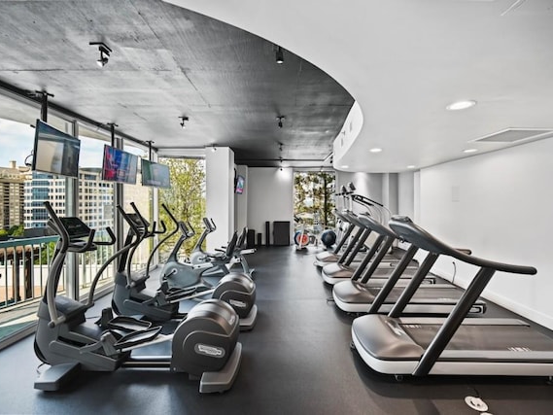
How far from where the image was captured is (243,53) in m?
2.87

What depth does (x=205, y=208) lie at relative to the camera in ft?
25.1

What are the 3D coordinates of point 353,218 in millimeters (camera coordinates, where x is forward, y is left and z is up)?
(5070, -1316, -183)

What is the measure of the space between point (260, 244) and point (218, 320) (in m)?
8.67

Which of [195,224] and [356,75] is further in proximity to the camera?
[195,224]

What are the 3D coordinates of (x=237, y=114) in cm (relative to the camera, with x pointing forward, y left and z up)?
(487, 63, 152)

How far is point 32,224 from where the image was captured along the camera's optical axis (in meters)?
3.99

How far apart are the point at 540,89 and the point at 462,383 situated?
8.00 ft

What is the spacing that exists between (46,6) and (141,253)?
603cm

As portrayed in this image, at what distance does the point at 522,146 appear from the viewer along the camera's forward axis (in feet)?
13.5

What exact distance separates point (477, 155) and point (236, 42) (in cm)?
453

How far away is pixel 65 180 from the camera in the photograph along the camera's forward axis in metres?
4.53

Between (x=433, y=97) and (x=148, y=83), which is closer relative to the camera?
(x=433, y=97)

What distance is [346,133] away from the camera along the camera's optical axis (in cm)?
492

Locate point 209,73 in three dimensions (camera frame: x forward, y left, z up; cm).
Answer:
(330, 74, 148)

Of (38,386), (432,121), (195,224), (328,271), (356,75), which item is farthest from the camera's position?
(195,224)

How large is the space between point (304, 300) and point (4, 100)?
15.8 feet

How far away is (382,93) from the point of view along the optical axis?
238 cm

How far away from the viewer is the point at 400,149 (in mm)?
4724

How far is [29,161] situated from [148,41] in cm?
250

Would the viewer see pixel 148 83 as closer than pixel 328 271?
Yes

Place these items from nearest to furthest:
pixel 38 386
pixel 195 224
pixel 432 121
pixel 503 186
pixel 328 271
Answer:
pixel 38 386 < pixel 432 121 < pixel 503 186 < pixel 328 271 < pixel 195 224

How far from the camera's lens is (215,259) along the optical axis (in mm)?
5291
